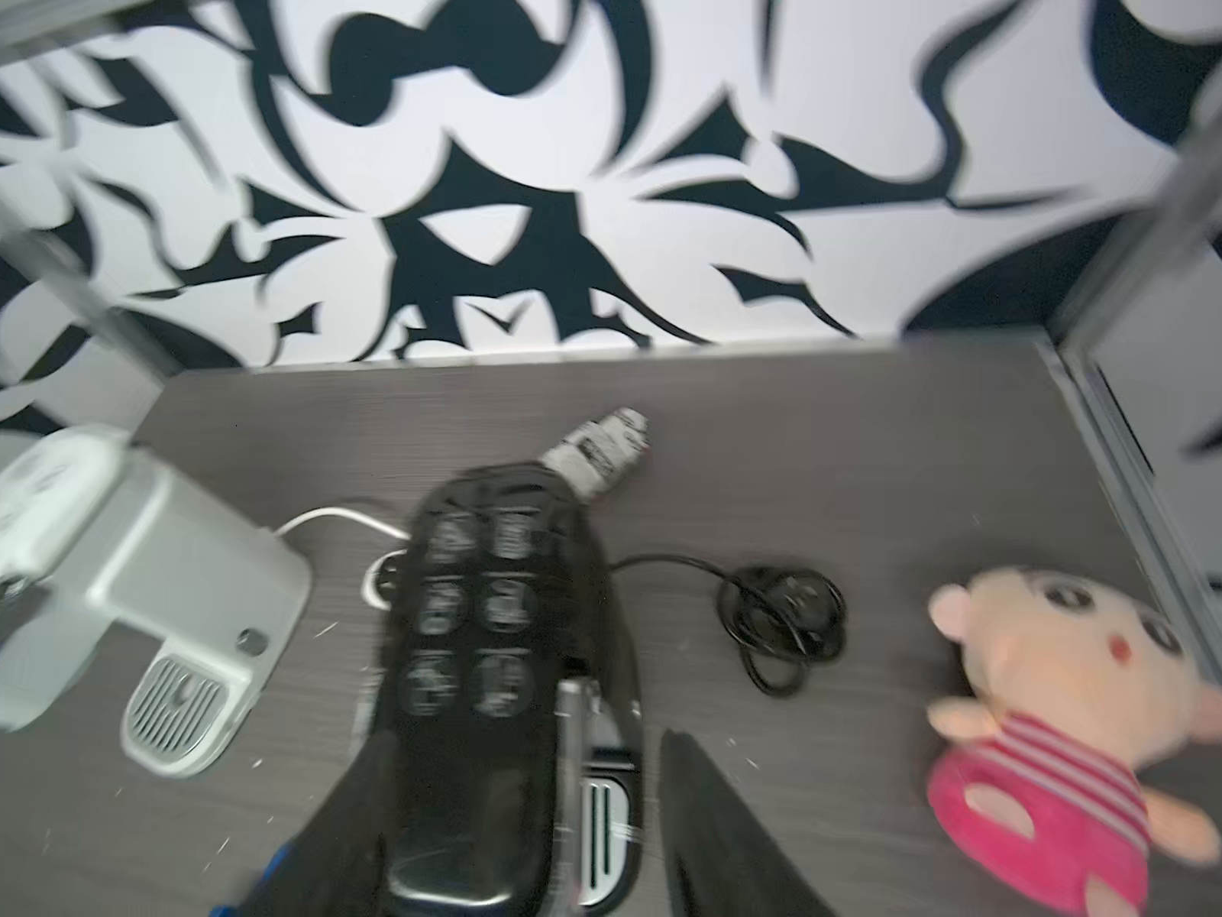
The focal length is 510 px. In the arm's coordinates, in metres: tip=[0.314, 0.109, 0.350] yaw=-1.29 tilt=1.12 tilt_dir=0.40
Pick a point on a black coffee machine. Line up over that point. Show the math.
Black coffee machine: at (492, 675)
Where the gripper would land: (661, 842)
Offset right in the picture ≈ -0.046 m
Offset up in the picture ≈ 0.045 m
Picture right, in the arm's axes = (cos(yaw), sin(yaw)) = (cos(-1.29), sin(-1.29)) = (0.277, -0.961)
Picture up, in the arm's axes = (-sin(yaw), cos(yaw)) = (0.961, 0.277)
Move = offset right * picture right + offset up * picture up = -0.046 * (0.277, -0.961) + 0.045 * (0.961, 0.277) = (0.031, 0.057) m
New position = tip + move = (0.314, 0.109) + (0.031, 0.057) = (0.345, 0.166) m
Distance to move = sqrt(0.031^2 + 0.057^2) = 0.065 m
Already lined up (within 0.02 m)? 0.065 >= 0.02, so no
